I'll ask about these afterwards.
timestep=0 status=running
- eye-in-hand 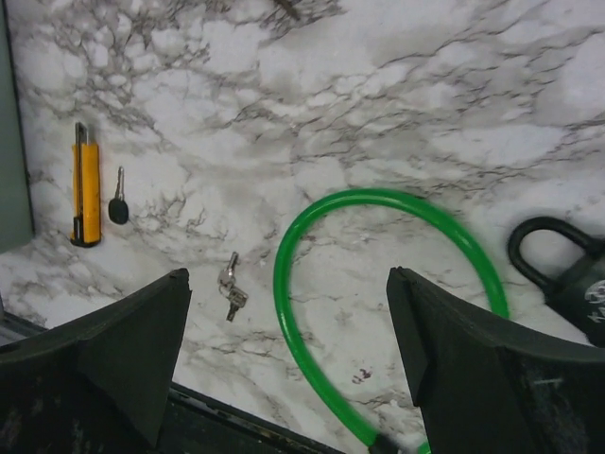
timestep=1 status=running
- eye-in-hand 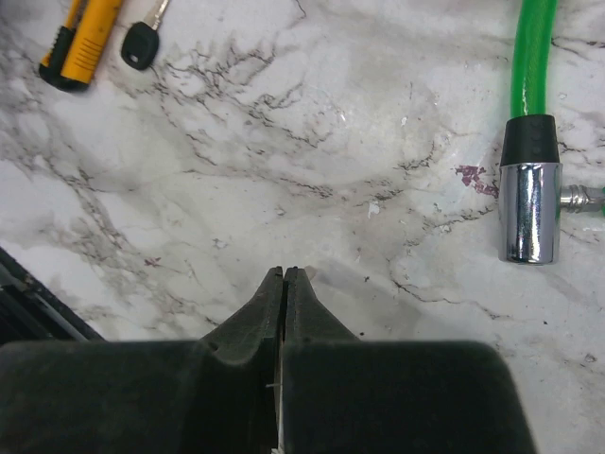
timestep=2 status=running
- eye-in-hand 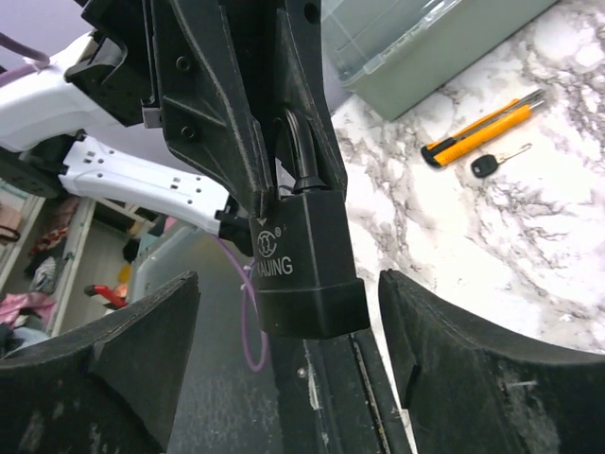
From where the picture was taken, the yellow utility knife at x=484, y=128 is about 0.428 m away.
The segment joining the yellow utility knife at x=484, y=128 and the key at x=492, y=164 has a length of 0.047 m.
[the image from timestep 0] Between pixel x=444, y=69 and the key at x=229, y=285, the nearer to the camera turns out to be pixel x=444, y=69.
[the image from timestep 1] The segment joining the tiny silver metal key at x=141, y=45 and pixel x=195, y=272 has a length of 0.149 m.
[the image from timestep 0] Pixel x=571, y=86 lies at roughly 0.213 m from the camera.
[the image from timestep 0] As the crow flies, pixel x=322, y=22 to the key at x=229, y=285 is 0.241 m.
